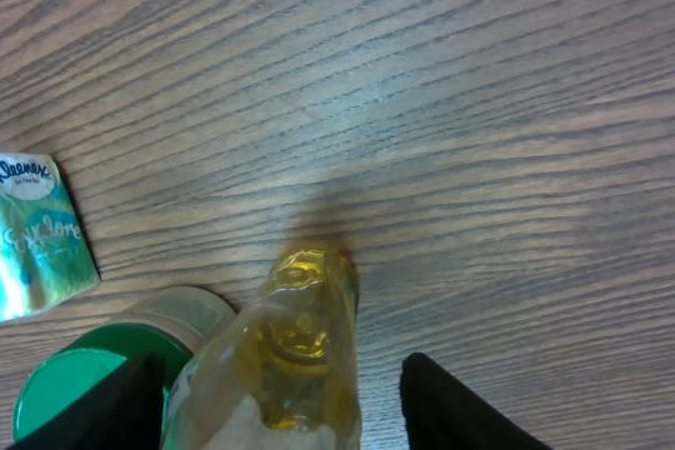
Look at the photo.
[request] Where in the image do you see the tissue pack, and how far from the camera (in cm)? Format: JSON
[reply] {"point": [10, 231], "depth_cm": 17.6}
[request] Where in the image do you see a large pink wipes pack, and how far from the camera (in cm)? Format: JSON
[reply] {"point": null, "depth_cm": null}
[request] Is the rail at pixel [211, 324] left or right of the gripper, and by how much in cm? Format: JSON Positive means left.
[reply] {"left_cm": null}
